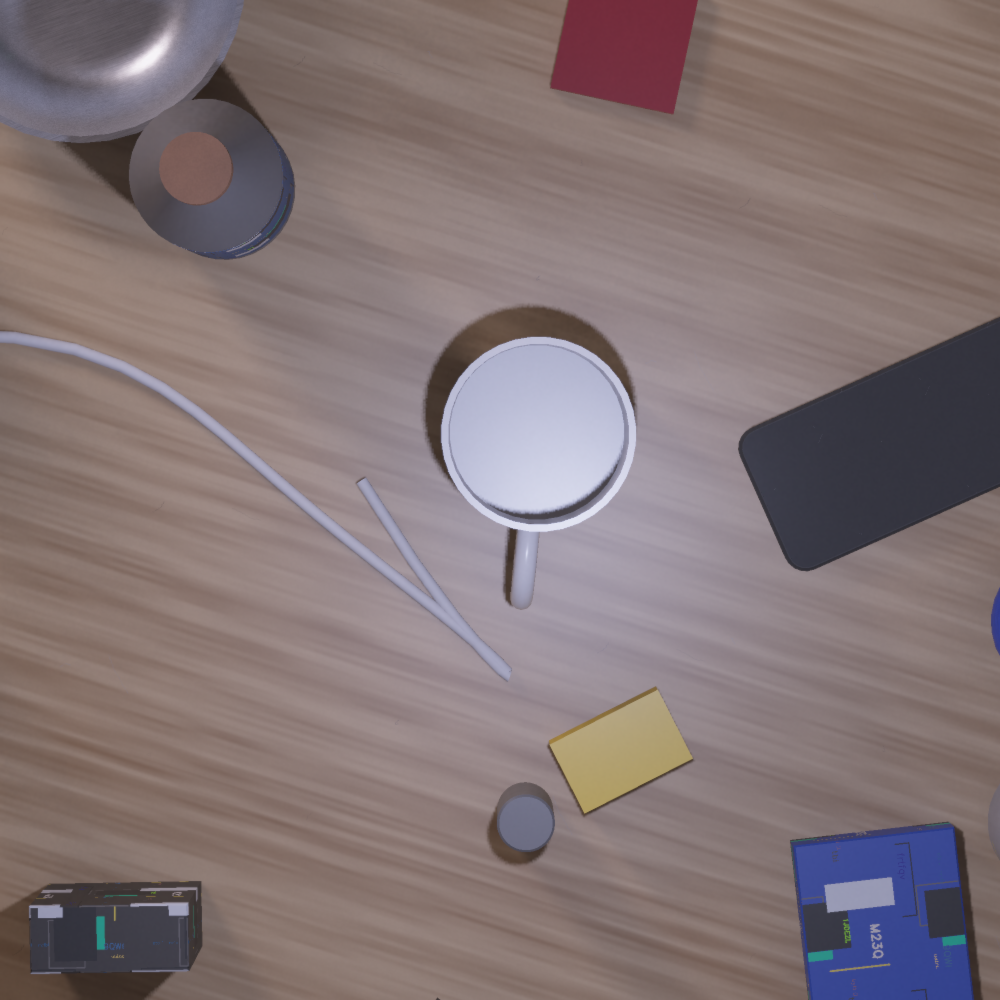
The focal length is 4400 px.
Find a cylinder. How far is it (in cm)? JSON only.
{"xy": [525, 817], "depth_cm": 196.4}
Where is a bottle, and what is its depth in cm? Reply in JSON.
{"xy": [211, 179], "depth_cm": 182.2}
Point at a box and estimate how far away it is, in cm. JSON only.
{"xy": [116, 927], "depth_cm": 193.8}
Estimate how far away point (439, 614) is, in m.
2.018
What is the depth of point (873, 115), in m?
2.018
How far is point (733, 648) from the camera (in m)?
2.024
